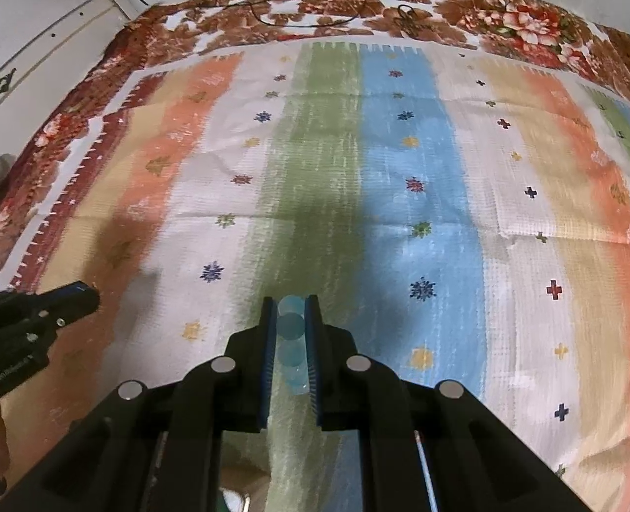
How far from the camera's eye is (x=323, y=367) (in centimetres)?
7.6

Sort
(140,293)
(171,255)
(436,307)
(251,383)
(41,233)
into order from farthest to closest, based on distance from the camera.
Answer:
(41,233)
(171,255)
(140,293)
(436,307)
(251,383)

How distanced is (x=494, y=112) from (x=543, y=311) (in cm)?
28.9

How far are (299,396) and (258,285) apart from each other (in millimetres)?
105

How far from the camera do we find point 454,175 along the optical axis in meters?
0.300

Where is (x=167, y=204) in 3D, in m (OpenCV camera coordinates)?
(-0.175, -0.060, 0.324)

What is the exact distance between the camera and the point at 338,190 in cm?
30.8

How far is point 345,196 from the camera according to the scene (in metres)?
0.303

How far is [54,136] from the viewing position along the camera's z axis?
463mm

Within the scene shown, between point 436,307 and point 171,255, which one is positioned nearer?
point 436,307

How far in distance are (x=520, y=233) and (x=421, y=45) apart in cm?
42.6

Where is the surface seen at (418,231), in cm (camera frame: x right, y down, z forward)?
(9.9, -2.2, 27.4)

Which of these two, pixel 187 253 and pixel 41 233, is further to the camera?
pixel 41 233

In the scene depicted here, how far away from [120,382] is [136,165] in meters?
0.301

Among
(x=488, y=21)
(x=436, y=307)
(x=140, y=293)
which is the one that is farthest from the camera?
(x=488, y=21)

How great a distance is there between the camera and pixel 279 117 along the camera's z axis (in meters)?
0.377

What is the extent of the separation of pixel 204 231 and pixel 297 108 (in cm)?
21.9

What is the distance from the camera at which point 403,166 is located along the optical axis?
0.314 m

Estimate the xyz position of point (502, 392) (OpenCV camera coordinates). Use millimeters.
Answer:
(156, 115, 195)

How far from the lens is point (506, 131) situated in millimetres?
325

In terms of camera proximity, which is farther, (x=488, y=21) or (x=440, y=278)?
(x=488, y=21)

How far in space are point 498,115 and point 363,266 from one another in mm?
315

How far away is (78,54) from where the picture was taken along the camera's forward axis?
58.1cm
